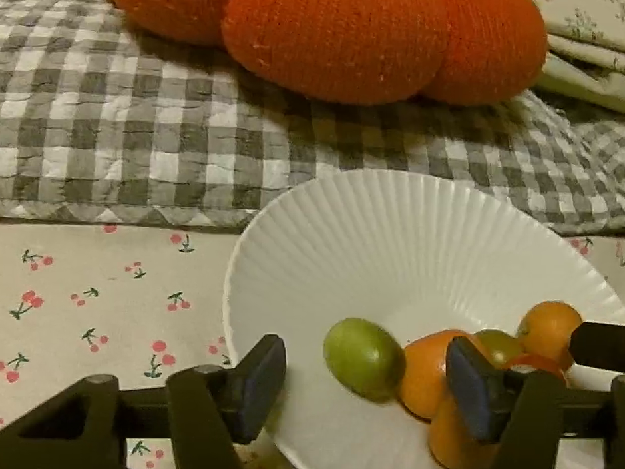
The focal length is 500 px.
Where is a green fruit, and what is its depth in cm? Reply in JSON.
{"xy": [365, 369], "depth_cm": 19.3}
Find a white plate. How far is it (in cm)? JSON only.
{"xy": [412, 234], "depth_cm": 27.5}
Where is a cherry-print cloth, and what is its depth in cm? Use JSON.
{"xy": [6, 316], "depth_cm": 18.4}
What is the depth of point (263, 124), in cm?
27.6
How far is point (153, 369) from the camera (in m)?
0.190
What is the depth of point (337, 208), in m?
0.258
